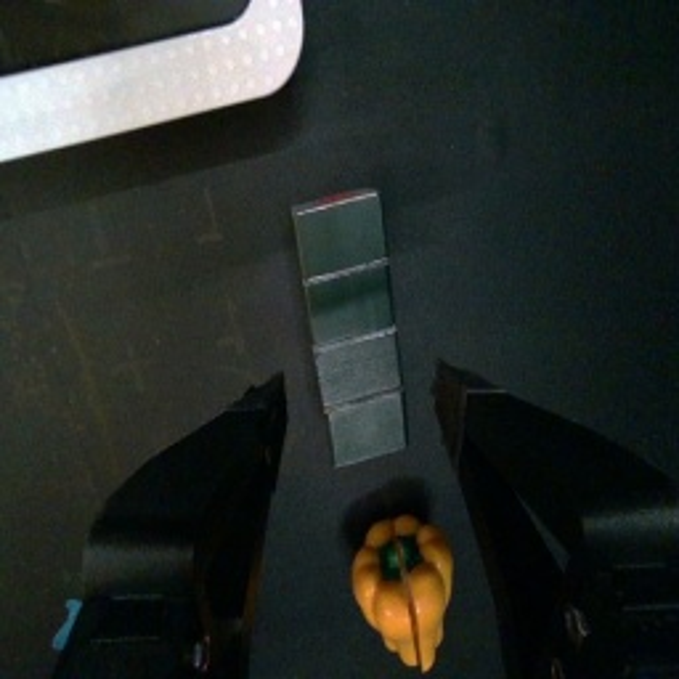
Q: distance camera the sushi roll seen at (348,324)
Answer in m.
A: 0.177m
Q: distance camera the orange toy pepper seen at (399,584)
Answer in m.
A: 0.207m
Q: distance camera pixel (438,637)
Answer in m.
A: 0.214m
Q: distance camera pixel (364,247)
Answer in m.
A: 0.172m
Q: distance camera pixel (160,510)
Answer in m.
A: 0.074m
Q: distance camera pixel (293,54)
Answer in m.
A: 0.160m
